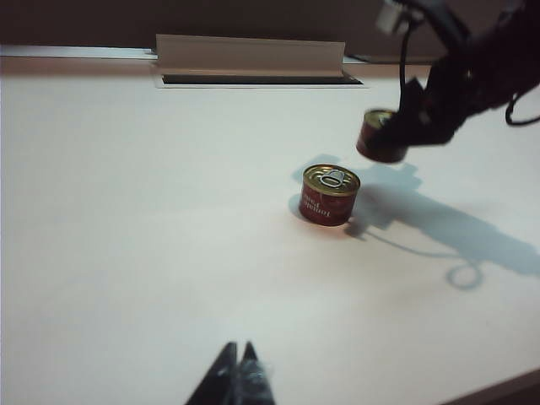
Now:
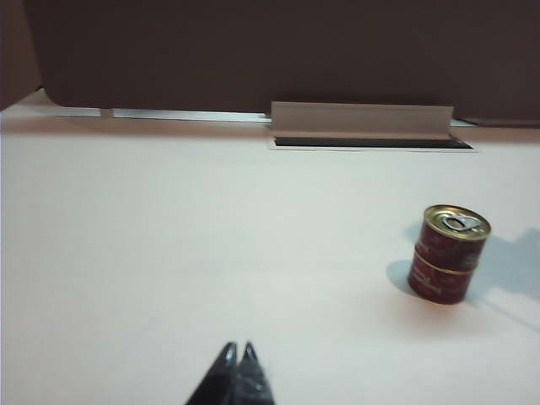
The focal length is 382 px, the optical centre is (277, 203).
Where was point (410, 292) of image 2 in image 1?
[304, 219]
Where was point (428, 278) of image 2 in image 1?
[317, 204]
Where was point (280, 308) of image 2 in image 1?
[171, 248]
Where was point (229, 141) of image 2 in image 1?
[110, 79]
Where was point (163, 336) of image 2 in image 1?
[33, 292]
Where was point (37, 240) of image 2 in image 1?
out of view
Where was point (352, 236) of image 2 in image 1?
[247, 172]
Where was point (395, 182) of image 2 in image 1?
[290, 118]
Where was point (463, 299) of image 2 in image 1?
[350, 220]
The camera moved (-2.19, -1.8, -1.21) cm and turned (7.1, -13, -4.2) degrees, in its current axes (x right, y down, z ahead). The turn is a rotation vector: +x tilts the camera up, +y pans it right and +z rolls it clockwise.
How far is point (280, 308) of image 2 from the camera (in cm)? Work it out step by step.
In image 1: (171, 248)
Lens distortion: small
Without the rotation = (171, 248) rotated by (-7.1, 13, 4.2) degrees = (254, 290)
Parallax in x = 254 − 280 = -26 px
Pixels from centre = 254 − 277 = -23 px
Depth = (focal length × move right − pixels from centre × move ahead) ÷ parallax = (382 × (-2.19) − (-23) × (-1.21)) ÷ (-26) = (-836.58 − 27.83) ÷ (-26) = -864.41 ÷ (-26) = 33.2 cm
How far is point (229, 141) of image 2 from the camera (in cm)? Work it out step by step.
In image 1: (110, 79)
Lens distortion: small
Without the rotation = (110, 79) rotated by (-7.1, 13, 4.2) degrees = (216, 128)
Parallax in x = 216 − 229 = -13 px
Pixels from centre = 216 − 277 = -61 px
Depth = (focal length × move right − pixels from centre × move ahead) ÷ parallax = (382 × (-2.19) − (-61) × (-1.21)) ÷ (-13) = (-836.58 − 73.81) ÷ (-13) = -910.39 ÷ (-13) = 70.0 cm
